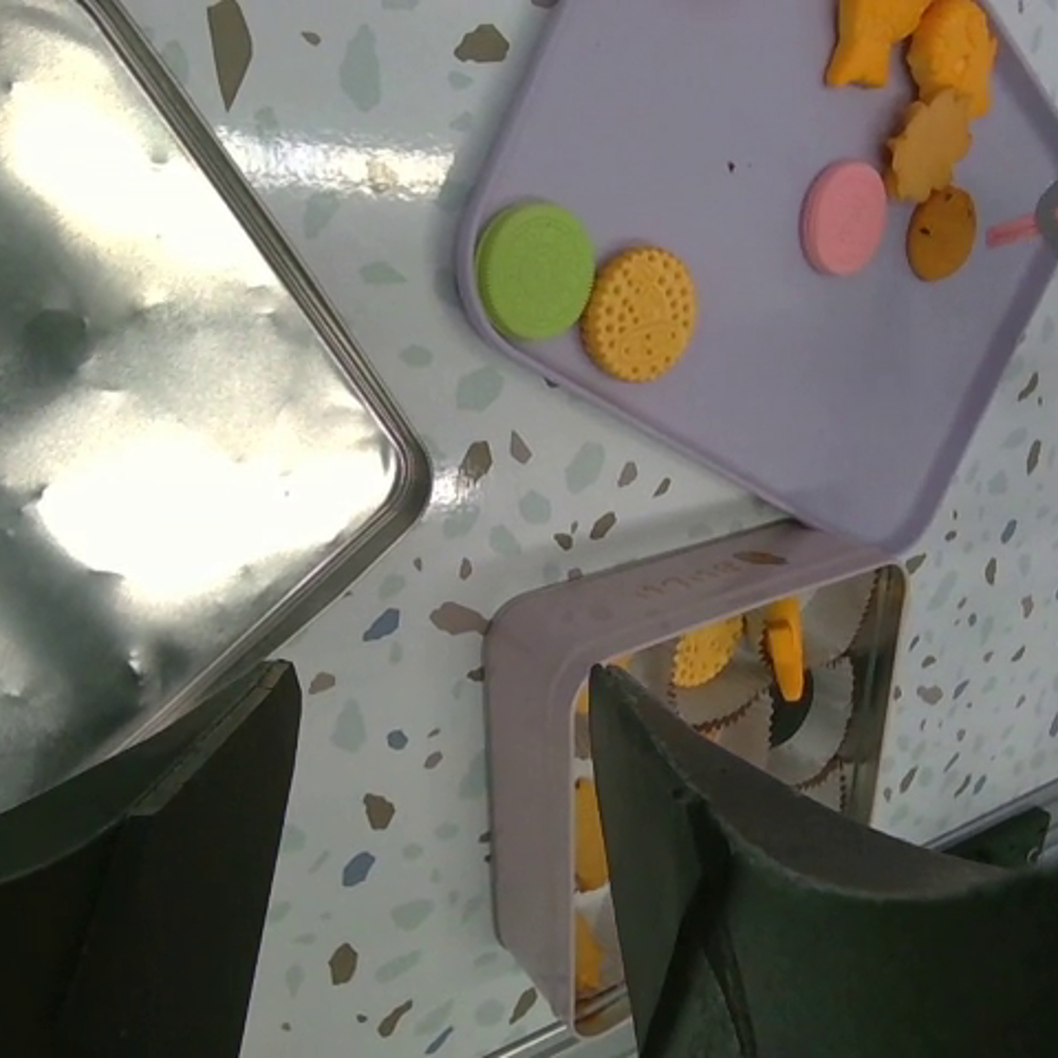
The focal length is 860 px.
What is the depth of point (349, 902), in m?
0.340
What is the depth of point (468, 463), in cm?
30.6
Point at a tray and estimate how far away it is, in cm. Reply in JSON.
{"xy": [682, 122], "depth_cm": 30.4}
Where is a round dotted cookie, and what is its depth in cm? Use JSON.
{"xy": [642, 309], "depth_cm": 30.6}
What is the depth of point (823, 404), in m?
0.386
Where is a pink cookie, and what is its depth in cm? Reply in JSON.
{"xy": [843, 210], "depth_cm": 34.6}
